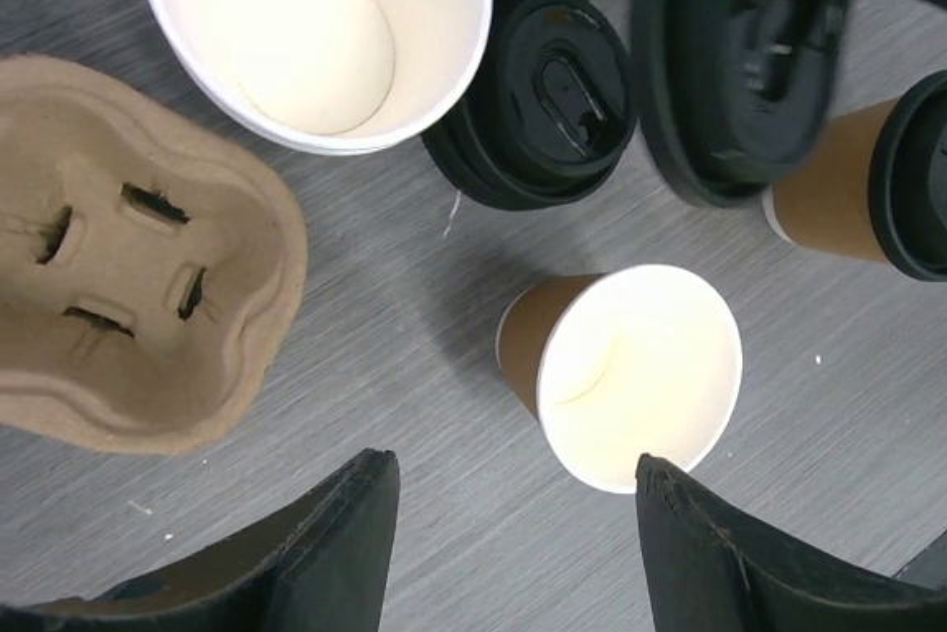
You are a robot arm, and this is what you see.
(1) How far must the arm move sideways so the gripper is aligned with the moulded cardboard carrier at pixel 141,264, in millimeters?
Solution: left 134 mm
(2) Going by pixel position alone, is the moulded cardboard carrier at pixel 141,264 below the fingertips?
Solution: no
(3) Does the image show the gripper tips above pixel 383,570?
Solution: yes
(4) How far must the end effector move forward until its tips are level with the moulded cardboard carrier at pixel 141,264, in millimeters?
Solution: 98 mm
